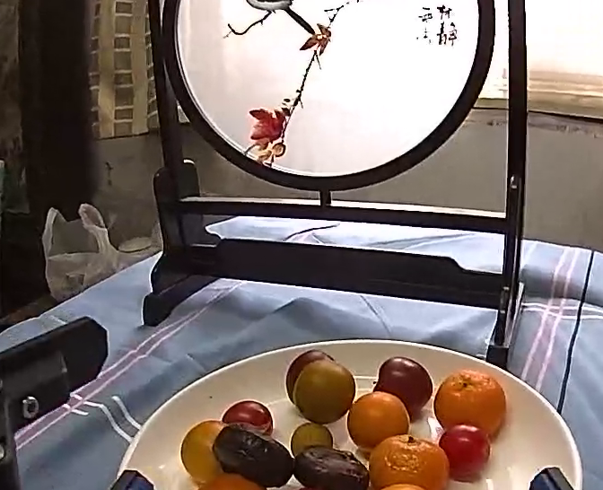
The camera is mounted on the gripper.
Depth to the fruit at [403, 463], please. 26.7 cm
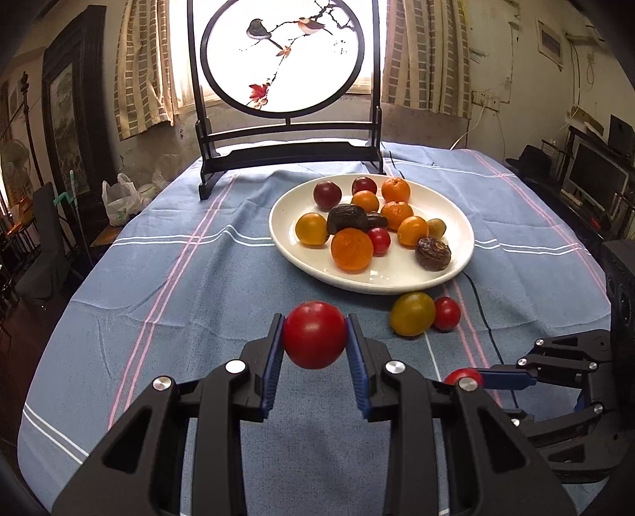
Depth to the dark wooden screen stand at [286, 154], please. 45.1 cm
